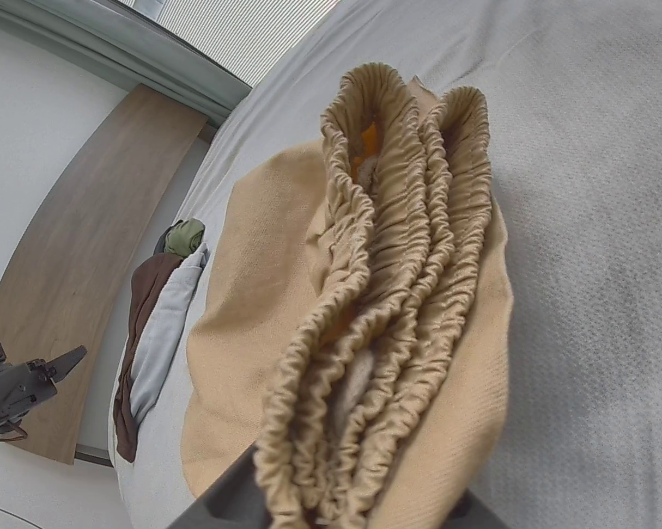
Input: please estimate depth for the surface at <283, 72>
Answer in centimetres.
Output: 68.8 centimetres
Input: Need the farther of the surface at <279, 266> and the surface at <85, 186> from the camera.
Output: the surface at <85, 186>
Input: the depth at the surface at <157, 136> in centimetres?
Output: 105.5 centimetres
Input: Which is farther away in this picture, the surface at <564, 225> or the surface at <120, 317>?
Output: the surface at <120, 317>
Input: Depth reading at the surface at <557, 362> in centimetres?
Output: 6.8 centimetres
